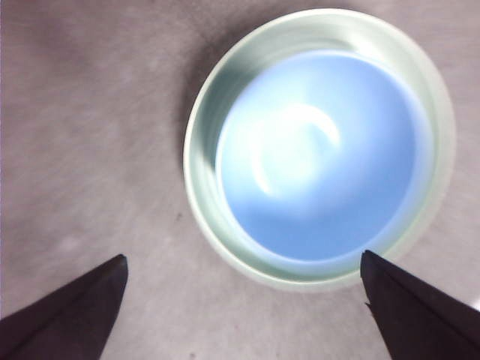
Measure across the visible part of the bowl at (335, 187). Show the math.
Physical size ≈ 21.9 cm
Edge pixels: (195, 218), (440, 77)
Apparent size = √((440 - 195)² + (218 - 77)²) = 283 px
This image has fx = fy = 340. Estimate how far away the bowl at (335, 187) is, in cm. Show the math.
Distance from the camera = focal length · physical size / apparent size = 340 · 21.9 / 283 = 26.3 cm
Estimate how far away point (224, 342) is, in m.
0.290
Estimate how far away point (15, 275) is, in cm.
25.0
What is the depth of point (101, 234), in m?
0.255
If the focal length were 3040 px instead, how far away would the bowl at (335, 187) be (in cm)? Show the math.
Distance from the camera = focal length · physical size / apparent size = 3040 · 21.9 / 283 = 235.3 cm
